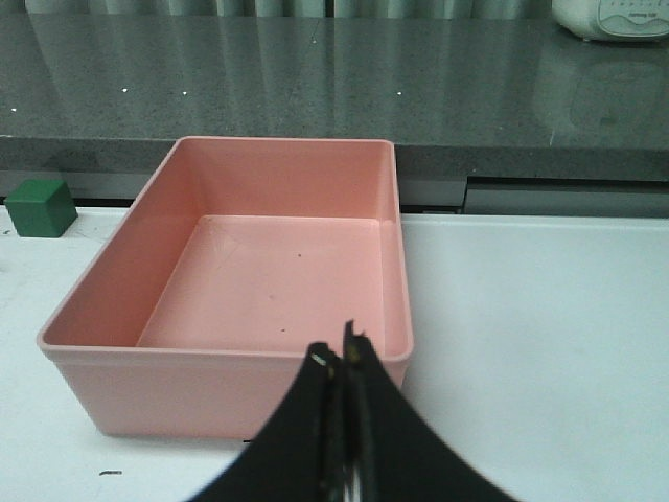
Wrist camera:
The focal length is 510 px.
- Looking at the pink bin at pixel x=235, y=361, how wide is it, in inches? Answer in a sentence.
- I'd put it at 9.4 inches.
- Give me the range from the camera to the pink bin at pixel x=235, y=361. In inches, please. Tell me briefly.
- Around 12.7 inches.
